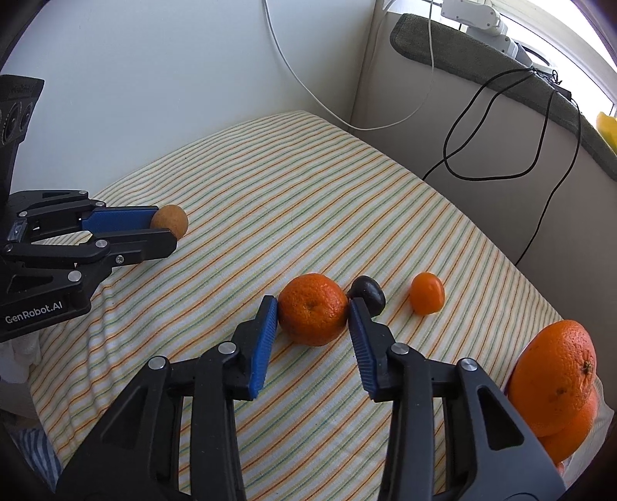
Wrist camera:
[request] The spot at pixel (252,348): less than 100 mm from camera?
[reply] yes
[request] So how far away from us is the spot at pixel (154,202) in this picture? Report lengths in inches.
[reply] 7.0 in
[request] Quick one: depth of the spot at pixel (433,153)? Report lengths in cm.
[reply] 32.6 cm
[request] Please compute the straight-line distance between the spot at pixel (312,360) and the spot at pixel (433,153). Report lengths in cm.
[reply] 35.3 cm
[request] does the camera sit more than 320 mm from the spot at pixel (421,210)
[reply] no
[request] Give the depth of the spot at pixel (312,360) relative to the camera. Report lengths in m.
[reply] 0.124 m
